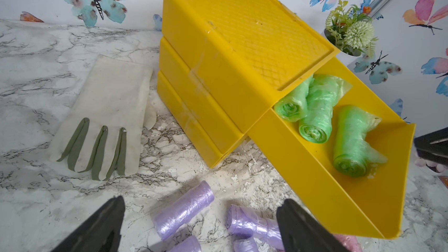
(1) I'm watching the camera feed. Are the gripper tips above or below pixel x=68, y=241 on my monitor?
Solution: Above.
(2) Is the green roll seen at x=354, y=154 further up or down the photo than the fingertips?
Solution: Up.
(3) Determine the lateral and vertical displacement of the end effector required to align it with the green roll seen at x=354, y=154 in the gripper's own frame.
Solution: 18.6 cm right, 5.6 cm down.
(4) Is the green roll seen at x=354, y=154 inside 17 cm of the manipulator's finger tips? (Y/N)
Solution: N.
